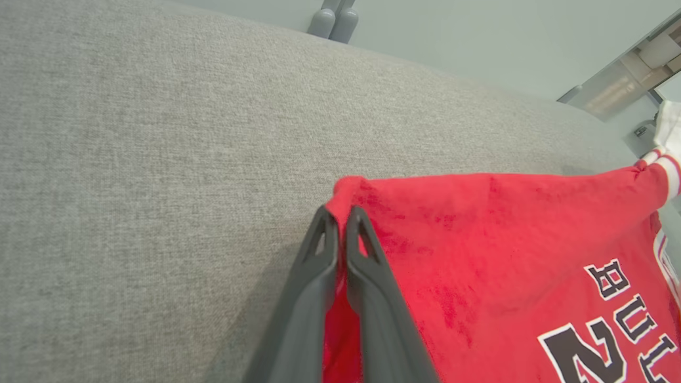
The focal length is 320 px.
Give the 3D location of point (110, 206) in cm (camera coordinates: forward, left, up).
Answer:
(11.2, 8.3, -0.5)

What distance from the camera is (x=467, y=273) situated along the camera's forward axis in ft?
0.558

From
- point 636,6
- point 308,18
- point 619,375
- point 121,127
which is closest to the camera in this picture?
point 121,127

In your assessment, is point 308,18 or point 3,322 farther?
point 308,18

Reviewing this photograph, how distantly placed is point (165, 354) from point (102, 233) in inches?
1.85

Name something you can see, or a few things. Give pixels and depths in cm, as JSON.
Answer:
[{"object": "red cloth", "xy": [502, 249], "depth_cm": 19.0}]

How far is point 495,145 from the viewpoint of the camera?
0.894ft

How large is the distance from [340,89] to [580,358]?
0.719 feet

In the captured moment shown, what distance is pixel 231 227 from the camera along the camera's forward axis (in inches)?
5.06

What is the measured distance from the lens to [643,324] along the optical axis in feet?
0.763

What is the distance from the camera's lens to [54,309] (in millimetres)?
90

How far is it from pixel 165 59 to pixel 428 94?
0.201 meters

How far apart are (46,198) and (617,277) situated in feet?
1.157

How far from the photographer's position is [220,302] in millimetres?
112

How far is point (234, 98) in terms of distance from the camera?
6.64 inches

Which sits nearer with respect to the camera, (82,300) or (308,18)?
(82,300)

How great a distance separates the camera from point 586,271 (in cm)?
23.1

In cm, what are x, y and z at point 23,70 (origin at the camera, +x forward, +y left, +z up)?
(12.5, 13.3, 5.1)
